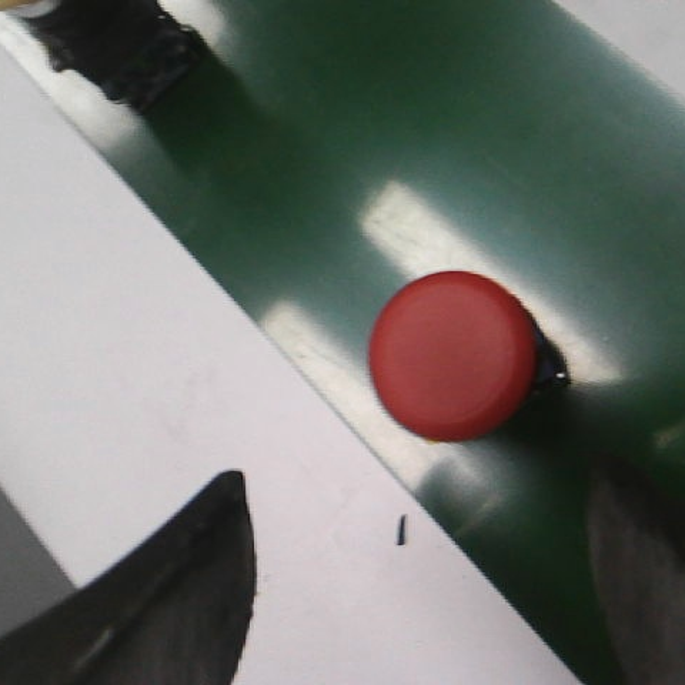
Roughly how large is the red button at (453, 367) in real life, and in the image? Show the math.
Physical size ≈ 3.1 cm
Edge pixels: (453, 271), (453, 440)
Size in pixels = 440 - 271 = 169 px
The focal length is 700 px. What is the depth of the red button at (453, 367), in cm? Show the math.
Distance = focal length × physical size / size in pixels = 700 × 3.1 / 169 = 12.8 cm
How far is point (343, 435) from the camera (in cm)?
31.2
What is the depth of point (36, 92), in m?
0.38
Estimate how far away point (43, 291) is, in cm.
36.0
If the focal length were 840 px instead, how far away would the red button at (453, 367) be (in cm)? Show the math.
Distance = focal length × physical size / size in pixels = 840 × 3.1 / 169 = 15.4 cm
